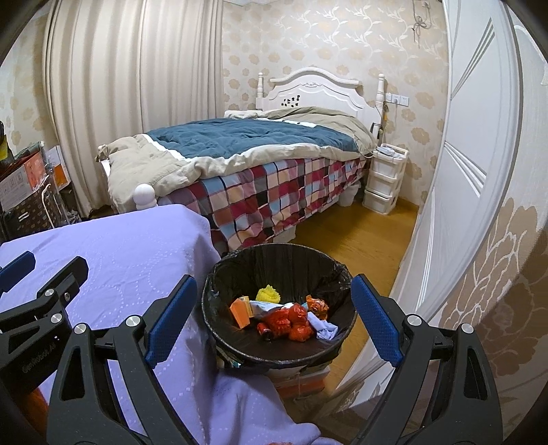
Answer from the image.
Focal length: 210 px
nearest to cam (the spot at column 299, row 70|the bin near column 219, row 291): the bin near column 219, row 291
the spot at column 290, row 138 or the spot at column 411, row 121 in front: the spot at column 290, row 138
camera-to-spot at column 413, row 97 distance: 1355 mm
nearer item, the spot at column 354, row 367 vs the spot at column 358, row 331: the spot at column 354, row 367
